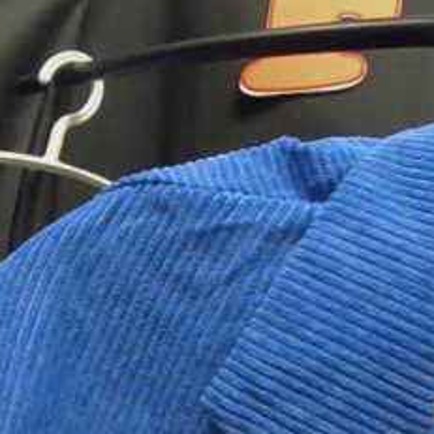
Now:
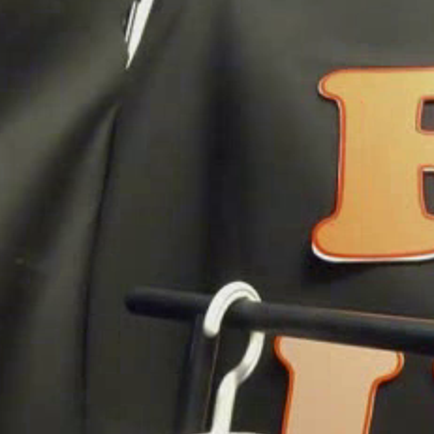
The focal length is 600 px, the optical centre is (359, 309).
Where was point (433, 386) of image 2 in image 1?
hidden
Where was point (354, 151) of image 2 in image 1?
[281, 7]
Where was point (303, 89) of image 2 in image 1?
out of view
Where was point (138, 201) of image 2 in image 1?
hidden
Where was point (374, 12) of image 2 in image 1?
out of view
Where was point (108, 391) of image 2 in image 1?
hidden
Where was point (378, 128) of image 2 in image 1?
out of view
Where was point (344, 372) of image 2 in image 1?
hidden
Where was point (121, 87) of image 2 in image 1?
out of view
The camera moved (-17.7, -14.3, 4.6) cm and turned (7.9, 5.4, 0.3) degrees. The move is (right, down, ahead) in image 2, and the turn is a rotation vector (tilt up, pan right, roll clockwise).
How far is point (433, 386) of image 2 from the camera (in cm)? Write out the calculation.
Same point in image 1: hidden, so can't triangulate
Depth ≈ 70.0 cm
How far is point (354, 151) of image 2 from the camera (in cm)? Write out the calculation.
Same point in image 1: (281, 7)
Lens distortion: too large to triangulate
Depth ≈ 74.9 cm
